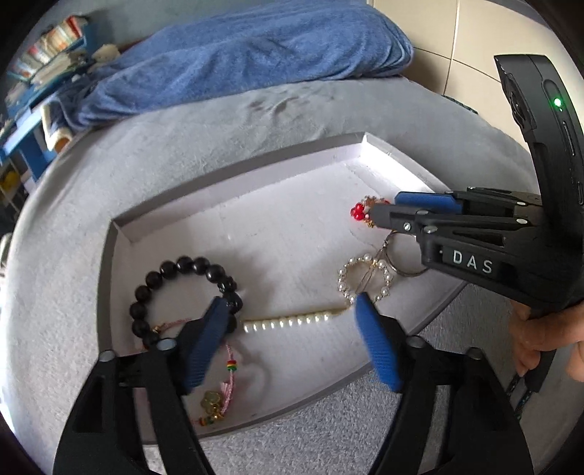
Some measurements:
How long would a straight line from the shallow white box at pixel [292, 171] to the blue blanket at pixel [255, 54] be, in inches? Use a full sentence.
The distance separating the shallow white box at pixel [292, 171] and the blue blanket at pixel [255, 54] is roughly 23.0 in.
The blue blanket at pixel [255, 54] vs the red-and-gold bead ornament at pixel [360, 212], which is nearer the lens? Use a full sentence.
Looking at the blue blanket at pixel [255, 54] and the red-and-gold bead ornament at pixel [360, 212], what sits nearer the lens is the red-and-gold bead ornament.
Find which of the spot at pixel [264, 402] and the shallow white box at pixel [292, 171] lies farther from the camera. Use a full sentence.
Out of the spot at pixel [264, 402] and the shallow white box at pixel [292, 171], the one further from the camera is the shallow white box at pixel [292, 171].
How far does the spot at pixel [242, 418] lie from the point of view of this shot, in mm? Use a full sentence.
Looking through the camera, the spot at pixel [242, 418] is about 100 mm away.
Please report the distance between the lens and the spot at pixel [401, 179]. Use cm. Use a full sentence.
Looking through the camera, the spot at pixel [401, 179] is about 21.4 cm away.
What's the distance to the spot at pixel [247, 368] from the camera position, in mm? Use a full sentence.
The distance from the camera to the spot at pixel [247, 368] is 120 mm.
